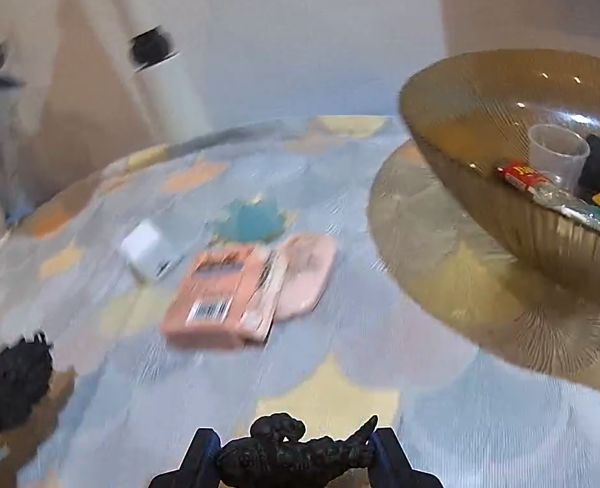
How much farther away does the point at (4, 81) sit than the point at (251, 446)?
9.9 inches
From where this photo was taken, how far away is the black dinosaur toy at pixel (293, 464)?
3.7 inches
